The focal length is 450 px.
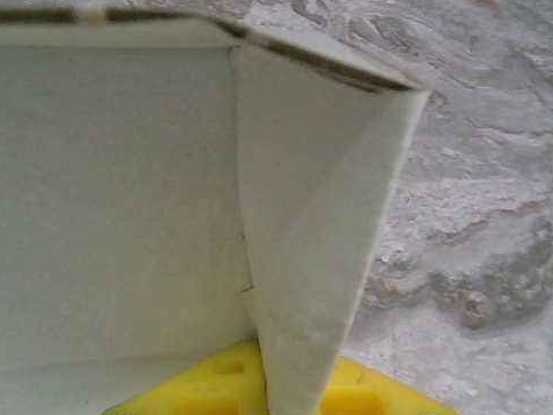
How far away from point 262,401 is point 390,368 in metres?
0.220

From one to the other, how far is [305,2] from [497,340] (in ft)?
0.820

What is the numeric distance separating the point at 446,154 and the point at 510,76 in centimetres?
8.7

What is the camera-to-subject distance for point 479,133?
0.307 m

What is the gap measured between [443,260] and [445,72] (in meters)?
0.128

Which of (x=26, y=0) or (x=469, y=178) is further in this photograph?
(x=469, y=178)

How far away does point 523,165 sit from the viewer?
1.036ft

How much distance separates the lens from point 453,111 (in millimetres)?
302

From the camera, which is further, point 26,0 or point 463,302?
point 463,302

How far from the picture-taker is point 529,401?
11.56 inches

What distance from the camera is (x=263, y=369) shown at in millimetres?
79

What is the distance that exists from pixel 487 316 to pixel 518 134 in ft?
0.428

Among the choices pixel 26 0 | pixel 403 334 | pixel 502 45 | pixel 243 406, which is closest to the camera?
pixel 243 406

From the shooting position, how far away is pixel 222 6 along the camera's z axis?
10.29 inches

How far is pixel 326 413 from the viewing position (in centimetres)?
7.1

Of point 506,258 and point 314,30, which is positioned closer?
point 314,30

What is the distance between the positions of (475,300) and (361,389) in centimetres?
24.9

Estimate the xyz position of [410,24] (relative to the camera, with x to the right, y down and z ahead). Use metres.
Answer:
(0.091, -0.125, 0.301)

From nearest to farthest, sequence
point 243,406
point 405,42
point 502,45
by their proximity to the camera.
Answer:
point 243,406 < point 405,42 < point 502,45

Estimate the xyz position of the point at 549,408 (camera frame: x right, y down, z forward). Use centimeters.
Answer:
(18.1, 13.4, 29.8)

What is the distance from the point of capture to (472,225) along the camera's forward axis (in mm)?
296

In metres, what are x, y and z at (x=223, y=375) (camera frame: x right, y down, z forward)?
(-0.009, 0.029, 0.078)

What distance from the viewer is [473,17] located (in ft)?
1.044
